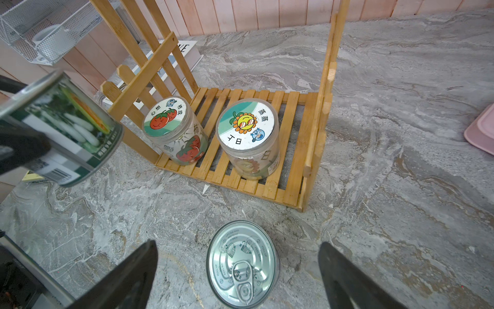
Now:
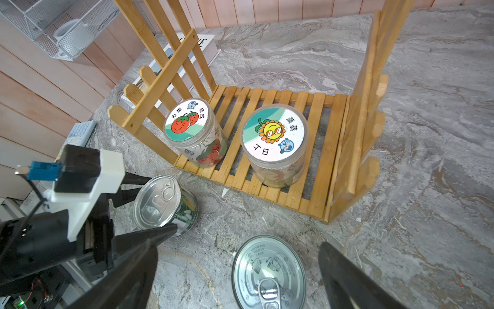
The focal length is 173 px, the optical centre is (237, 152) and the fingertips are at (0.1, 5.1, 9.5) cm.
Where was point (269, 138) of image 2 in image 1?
[242, 129]
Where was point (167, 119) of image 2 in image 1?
[146, 117]
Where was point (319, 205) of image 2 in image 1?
[294, 193]
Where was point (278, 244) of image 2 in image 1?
[251, 228]
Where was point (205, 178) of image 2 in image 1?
[186, 176]
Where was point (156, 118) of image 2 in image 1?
[135, 116]
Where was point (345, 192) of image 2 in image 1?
[303, 168]
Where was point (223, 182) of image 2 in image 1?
[204, 178]
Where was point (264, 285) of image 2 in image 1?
[237, 268]
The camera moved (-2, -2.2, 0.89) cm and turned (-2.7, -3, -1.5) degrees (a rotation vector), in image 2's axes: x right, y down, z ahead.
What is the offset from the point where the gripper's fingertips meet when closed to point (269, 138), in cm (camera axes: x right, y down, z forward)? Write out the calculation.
Match in image 1: (242, 129)
Lens distortion: small
Corrected for the turn = (242, 129) rotated by (2.7, 3, 1.5) degrees = (252, 121)
Shift in x = 252 - 269 = -17 px
Pixels from centre = 252 - 237 = 15 px
Depth = (focal length · move right - pixels from centre · move ahead) / shift = (173 · (-2) - 15 · 0.89) / (-17) = (-346 - 13.35) / (-17) = -359.35 / (-17) = 21.1 cm
Right of the camera ≈ 3.9 cm
Down from the camera ≈ -1.5 cm
From the fingertips = (right, down, depth) - fingertips = (3.9, -1.5, 21.1) - (0.1, 5.1, 9.5) = (3.8, -6.6, 11.6) cm
Between the fingers? no
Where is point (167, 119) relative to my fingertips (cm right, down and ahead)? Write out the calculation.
Match in image 1: (146, 117)
Lens distortion: small
Corrected for the turn = (146, 117) rotated by (2.7, 3, 1.5) degrees = (157, 107)
Shift in y = 107 - 119 = -12 px
Pixels from centre = 107 - 152 = -45 px
Depth = (focal length · move down - pixels from centre · move ahead) / shift = (173 · (-2.2) - (-45) · 0.89) / (-12) = (-380.6 - (-40.05)) / (-12) = -340.55 / (-12) = 28.4 cm
Right of the camera ≈ -11.3 cm
Down from the camera ≈ -5.0 cm
From the fingertips = (right, down, depth) - fingertips = (-11.3, -5.0, 28.4) - (0.1, 5.1, 9.5) = (-11.4, -10.1, 18.9) cm
Between the fingers? no
